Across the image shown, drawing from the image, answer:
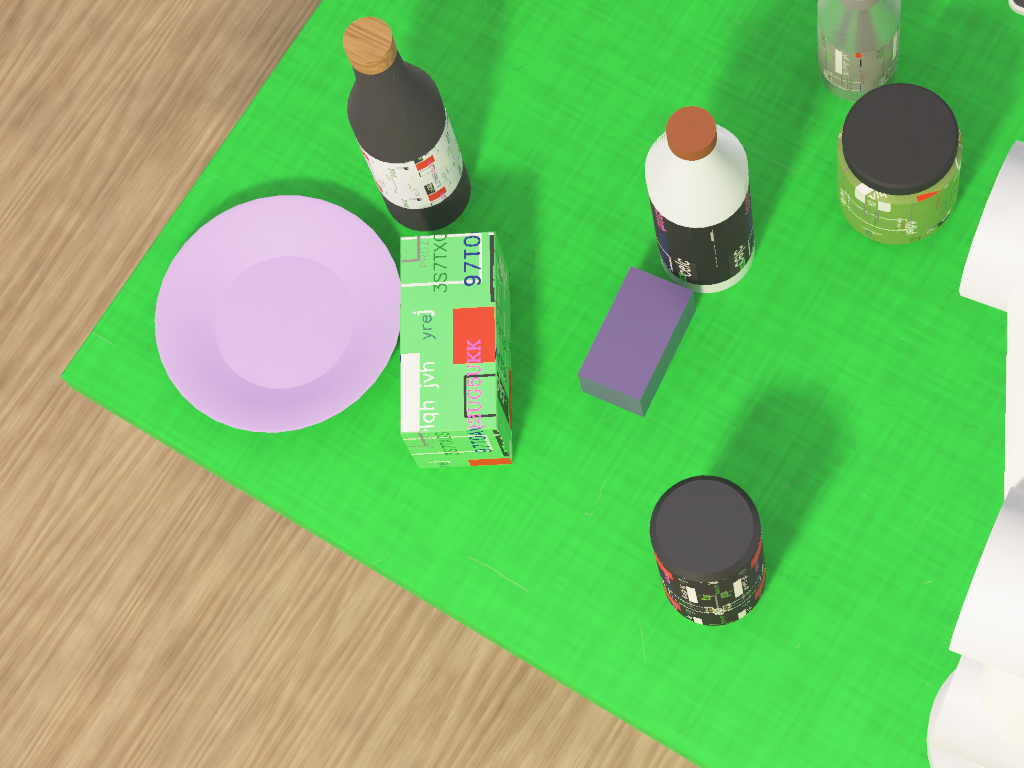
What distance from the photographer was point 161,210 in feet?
8.17

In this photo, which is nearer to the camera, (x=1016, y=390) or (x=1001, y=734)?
(x=1016, y=390)

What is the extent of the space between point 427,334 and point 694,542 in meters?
0.23

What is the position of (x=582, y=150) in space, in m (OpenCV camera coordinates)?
(0.048, -0.159, 1.692)

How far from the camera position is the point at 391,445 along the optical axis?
1.64 m

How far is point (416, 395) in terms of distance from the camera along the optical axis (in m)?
1.57

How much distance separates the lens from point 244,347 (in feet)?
5.49

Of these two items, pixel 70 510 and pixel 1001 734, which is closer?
pixel 1001 734

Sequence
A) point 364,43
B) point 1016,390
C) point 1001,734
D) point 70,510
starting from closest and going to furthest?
point 1016,390 → point 1001,734 → point 364,43 → point 70,510

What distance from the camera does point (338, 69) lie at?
1735 millimetres

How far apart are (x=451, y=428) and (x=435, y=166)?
175mm

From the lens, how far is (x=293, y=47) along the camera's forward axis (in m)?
1.75

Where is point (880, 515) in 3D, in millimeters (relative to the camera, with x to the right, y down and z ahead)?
(236, 84, 1585)

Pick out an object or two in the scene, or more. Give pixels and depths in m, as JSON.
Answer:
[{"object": "box", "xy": [455, 350], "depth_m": 1.573}, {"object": "block", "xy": [637, 341], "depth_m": 1.605}]

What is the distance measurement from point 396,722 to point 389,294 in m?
0.74

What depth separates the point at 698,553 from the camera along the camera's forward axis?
4.811 feet

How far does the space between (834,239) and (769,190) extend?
0.06 metres

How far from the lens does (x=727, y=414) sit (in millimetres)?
1619
